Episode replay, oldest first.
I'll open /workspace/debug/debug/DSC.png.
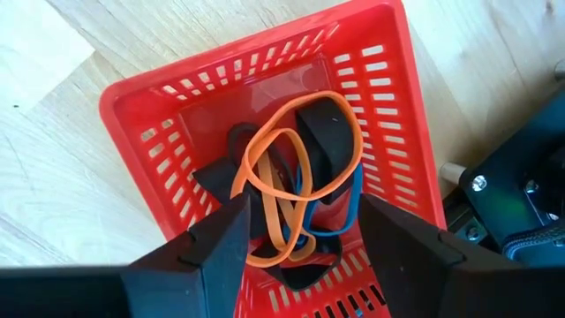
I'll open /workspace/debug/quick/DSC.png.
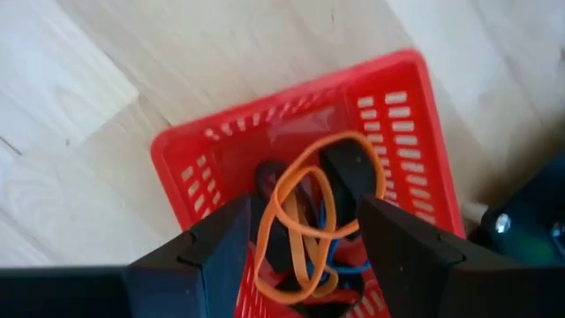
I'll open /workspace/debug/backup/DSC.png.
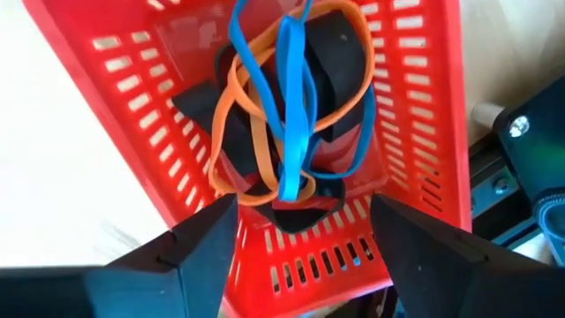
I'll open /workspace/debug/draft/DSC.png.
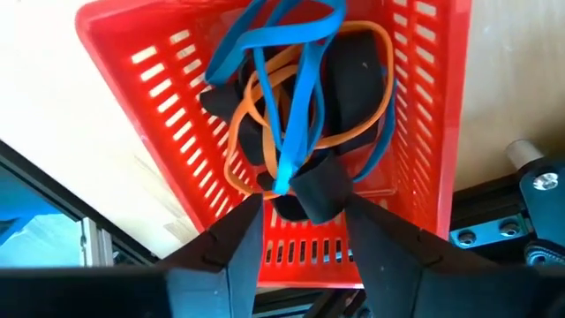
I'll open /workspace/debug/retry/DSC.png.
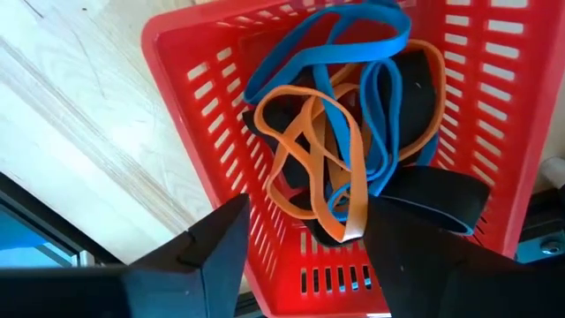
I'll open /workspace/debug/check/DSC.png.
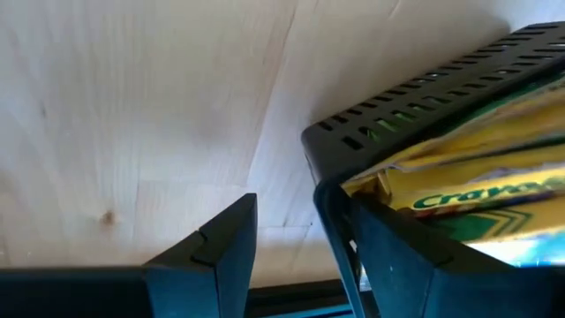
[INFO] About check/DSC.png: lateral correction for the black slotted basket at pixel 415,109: Right.
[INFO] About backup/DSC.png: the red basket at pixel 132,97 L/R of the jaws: Left.
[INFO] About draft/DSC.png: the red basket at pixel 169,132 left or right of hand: Left.
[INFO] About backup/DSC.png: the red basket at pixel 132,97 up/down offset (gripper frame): 4.0 centimeters up.
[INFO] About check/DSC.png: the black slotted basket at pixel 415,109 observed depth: 10.3 centimeters.
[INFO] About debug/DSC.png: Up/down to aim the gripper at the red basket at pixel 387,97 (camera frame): Up.
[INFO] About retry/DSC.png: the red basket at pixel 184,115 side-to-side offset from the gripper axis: 4.3 centimeters to the left.
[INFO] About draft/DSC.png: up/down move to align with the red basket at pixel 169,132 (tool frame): 2.3 centimeters up.
